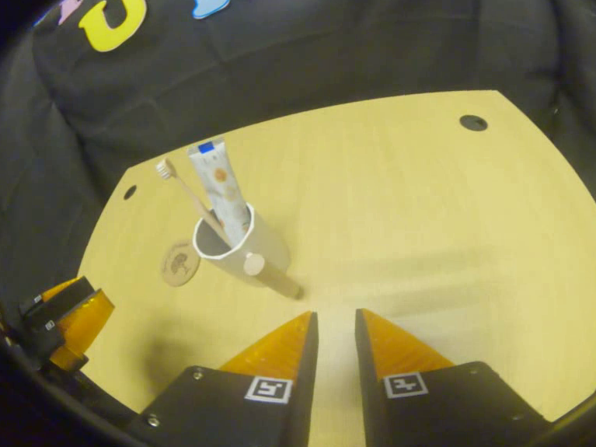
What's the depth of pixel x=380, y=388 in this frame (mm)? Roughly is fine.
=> ~65 millimeters
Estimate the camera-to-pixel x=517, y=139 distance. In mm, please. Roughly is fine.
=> ~302 millimeters
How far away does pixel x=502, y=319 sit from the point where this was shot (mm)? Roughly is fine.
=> ~184 millimeters
